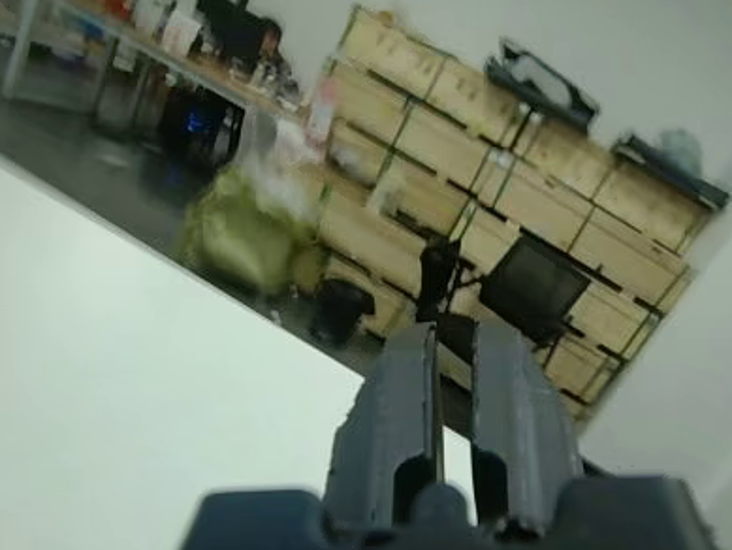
Question: i need the depth for the spot at pixel 702,46
a: 35.2 ft
b: 69.1 ft
c: 9.1 ft
d: 17.9 ft
Answer: c

Question: Find which of the spot at pixel 469,72 and the spot at pixel 663,443 lies farther from the camera.
a: the spot at pixel 663,443
b: the spot at pixel 469,72
Answer: b

Question: Can you tell how far the spot at pixel 499,0 is from the camera?
a: 22.6 ft
b: 10.3 ft
Answer: b

Question: I'd like the distance from the camera to the spot at pixel 469,66.
a: 15.9 ft
b: 10.0 ft
c: 25.4 ft
d: 40.4 ft
Answer: b

Question: Farther one, the spot at pixel 317,102 or the spot at pixel 629,275?
a: the spot at pixel 629,275
b: the spot at pixel 317,102
Answer: b

Question: In three-dimensional space, how far apart are the spot at pixel 469,72 and the spot at pixel 317,102?
a: 4.5 ft
b: 2.8 ft
Answer: b

